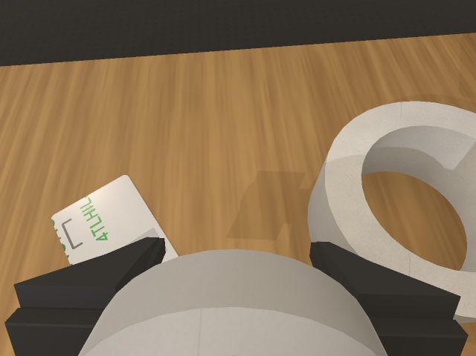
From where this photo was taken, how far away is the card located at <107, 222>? 0.187 m
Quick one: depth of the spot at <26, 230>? 0.187 m
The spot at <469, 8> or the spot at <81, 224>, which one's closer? The spot at <81, 224>
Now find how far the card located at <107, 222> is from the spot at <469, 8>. 2.127 m
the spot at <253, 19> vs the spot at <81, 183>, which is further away The spot at <253, 19>
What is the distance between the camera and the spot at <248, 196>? 0.194 m
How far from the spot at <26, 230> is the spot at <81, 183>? 0.043 m
